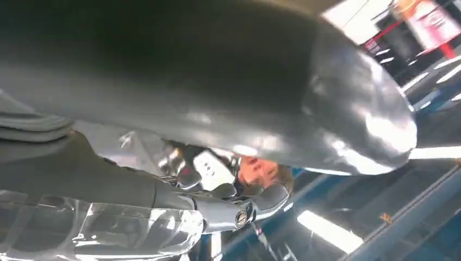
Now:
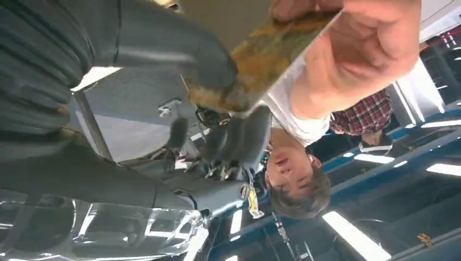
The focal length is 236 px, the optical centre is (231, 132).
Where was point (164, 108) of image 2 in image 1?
[125, 137]
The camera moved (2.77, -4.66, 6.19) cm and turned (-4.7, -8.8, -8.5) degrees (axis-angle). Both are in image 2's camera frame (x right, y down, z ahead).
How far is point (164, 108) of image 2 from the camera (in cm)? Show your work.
Same point in image 1: (125, 137)
Lens distortion: small
Corrected for the turn = (125, 137) rotated by (4.7, 8.8, 8.5) degrees = (167, 106)
Parallax in x = 167 - 164 = 3 px, too small to triangulate
Depth ≈ 366.3 cm
